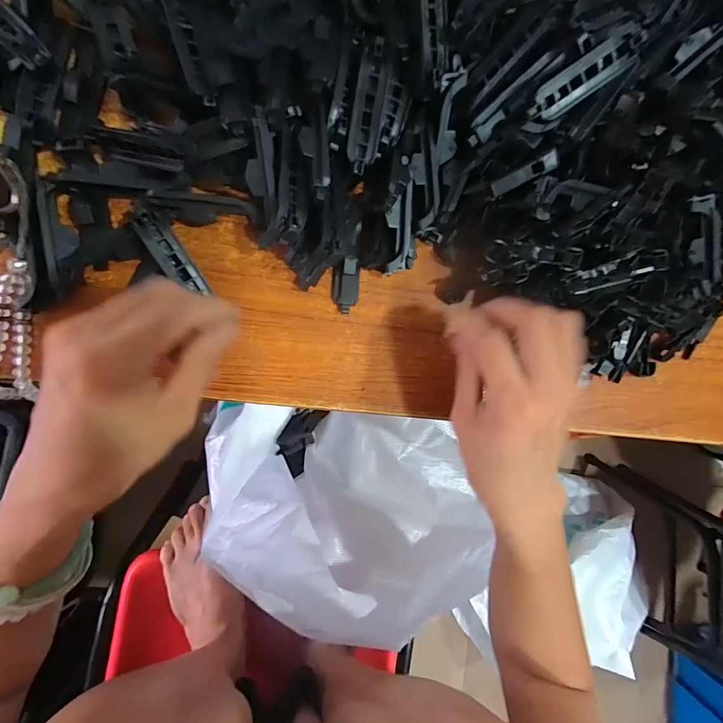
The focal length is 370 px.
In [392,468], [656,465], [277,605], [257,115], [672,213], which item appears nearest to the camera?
[257,115]

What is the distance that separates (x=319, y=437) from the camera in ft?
1.874

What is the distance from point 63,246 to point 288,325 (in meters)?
0.142

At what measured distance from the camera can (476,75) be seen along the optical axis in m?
0.230

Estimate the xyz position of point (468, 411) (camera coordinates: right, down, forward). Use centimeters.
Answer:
(6.3, 3.0, 22.0)

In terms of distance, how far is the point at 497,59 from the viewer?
22.2 centimetres

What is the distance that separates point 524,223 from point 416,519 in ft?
1.261

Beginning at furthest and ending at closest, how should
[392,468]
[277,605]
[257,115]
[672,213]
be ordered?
[392,468], [277,605], [672,213], [257,115]

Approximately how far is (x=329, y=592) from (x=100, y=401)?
0.954 ft

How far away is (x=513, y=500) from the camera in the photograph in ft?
0.700

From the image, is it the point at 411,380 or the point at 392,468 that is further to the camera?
the point at 392,468

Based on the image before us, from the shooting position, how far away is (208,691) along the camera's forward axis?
24.8cm

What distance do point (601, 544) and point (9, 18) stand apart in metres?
1.046

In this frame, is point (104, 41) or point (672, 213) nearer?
point (104, 41)

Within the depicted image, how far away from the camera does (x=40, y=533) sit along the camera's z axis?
17.1 cm

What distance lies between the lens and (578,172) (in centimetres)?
24.9

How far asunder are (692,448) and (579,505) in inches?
21.86

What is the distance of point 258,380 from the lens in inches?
10.19

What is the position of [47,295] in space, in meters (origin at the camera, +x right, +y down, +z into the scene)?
(-0.186, -0.039, 0.221)

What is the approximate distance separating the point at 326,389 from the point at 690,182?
0.291m

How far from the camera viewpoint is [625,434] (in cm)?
30.4

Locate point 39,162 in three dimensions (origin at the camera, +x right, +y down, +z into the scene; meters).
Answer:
(-0.202, -0.125, 0.234)

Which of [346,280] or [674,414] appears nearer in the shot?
[346,280]
